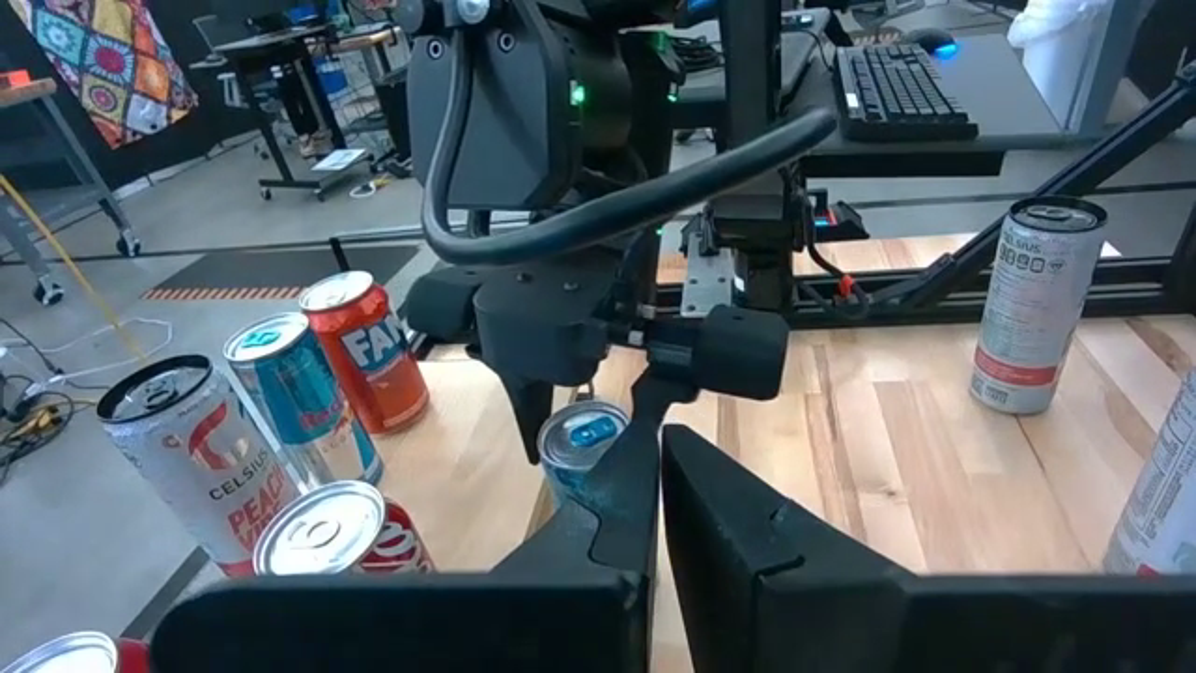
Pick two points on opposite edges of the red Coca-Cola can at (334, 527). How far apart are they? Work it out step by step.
Real size ≈ 6.1 cm
Edges: (267, 529), (414, 525)
Size in the image = √((414 - 267)² + (529 - 525)²) = 147 px
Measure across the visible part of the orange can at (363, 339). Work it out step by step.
Real size ≈ 12.7 cm
Edges: (332, 277), (405, 424)
Size in the image = √((405 - 332)² + (424 - 277)²) = 164 px
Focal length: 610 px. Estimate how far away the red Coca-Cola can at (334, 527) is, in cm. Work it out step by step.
Depth = focal length × real size / size in the image = 610 × 6.1 / 147 = 25.3 cm
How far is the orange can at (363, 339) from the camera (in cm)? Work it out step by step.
Depth = focal length × real size / size in the image = 610 × 12.7 / 164 = 47.2 cm
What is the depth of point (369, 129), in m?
4.645
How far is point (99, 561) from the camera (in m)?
1.658
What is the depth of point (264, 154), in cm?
504.0
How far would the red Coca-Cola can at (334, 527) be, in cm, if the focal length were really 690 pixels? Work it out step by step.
Depth = focal length × real size / size in the image = 690 × 6.1 / 147 = 28.6 cm
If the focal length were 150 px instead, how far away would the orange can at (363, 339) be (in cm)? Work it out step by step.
Depth = focal length × real size / size in the image = 150 × 12.7 / 164 = 11.6 cm
